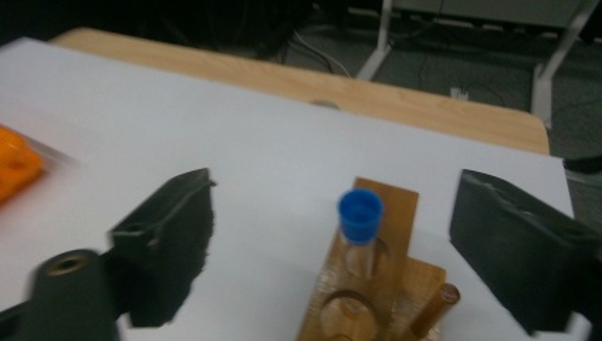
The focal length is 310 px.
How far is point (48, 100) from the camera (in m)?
0.404
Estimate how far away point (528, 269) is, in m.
0.064
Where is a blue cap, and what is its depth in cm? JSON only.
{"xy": [359, 203], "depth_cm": 11.4}
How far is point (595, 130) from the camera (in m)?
1.183
